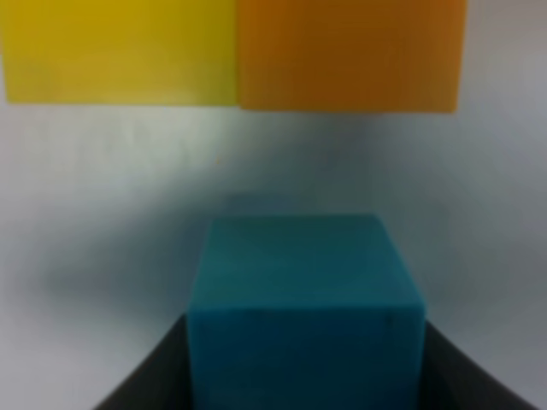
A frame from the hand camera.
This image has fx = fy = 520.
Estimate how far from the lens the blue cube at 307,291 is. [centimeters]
9.3 cm
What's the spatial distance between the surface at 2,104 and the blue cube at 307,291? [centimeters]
9.2 cm
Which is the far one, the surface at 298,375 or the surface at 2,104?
the surface at 2,104
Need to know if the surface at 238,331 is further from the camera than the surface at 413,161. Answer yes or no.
no
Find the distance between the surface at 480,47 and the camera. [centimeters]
13.0 cm
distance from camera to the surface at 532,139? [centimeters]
13.6 cm
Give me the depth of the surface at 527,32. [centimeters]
12.9 cm
